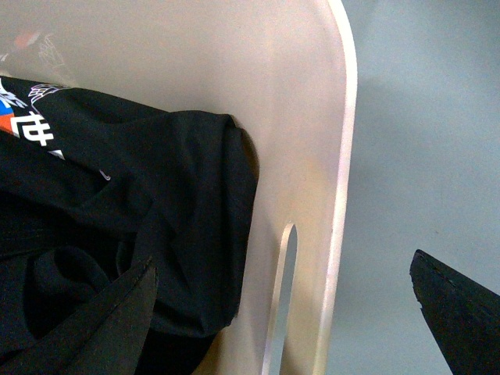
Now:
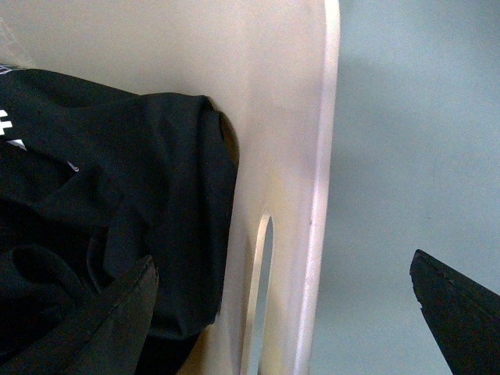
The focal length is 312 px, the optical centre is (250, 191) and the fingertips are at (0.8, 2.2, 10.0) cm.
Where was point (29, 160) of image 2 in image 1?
[67, 169]
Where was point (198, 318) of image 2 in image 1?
[218, 318]
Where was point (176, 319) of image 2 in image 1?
[198, 318]
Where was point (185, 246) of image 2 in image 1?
[208, 252]
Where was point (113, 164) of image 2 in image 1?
[144, 174]
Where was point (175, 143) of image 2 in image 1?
[201, 156]
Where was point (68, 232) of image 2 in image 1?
[99, 236]
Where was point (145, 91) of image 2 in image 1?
[175, 108]
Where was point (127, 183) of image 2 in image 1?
[156, 193]
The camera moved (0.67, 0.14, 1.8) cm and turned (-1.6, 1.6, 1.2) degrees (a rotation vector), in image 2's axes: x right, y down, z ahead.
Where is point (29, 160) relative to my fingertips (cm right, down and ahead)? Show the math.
Match in image 1: (67, 169)
Lens distortion: small
Without the rotation = (67, 169) rotated by (1.6, -1.6, -1.2) degrees = (54, 164)
Disparity in x = 54 - 29 = 25 px
Pixels from centre = 54 - 250 = -196 px
Depth = (focal length * move right - pixels from centre * move ahead) / disparity = (312 * 0.67 - (-196) * 1.8) / 25 = (209.04 - (-352.8)) / 25 = 561.84 / 25 = 22.5 cm
Right of the camera ≈ -16.1 cm
Down from the camera ≈ -2.2 cm
Offset = (right, down, depth) - fingertips = (-16.1, -2.2, 22.5) - (0.8, 2.2, 10.0) = (-16.9, -4.4, 12.5) cm
Would the fingertips close on that exact spot? no
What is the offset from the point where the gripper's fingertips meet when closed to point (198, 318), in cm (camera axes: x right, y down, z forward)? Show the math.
Match in image 1: (218, 318)
Lens distortion: small, but there's too little parallax to triangulate reliably
Estimated depth ≈ 18.3 cm
Right of the camera = (x - centre x) * depth / focal length = (198 - 250) * 18.3 / 312 = -3.1 cm
Down from the camera = (y - centre y) * depth / focal length = (318 - 191) * 18.3 / 312 = 7.4 cm
Offset = (right, down, depth) - fingertips = (-3.1, 7.4, 18.3) - (0.8, 2.2, 10.0) = (-3.9, 5.2, 8.3) cm
Would the fingertips close on that exact spot? no
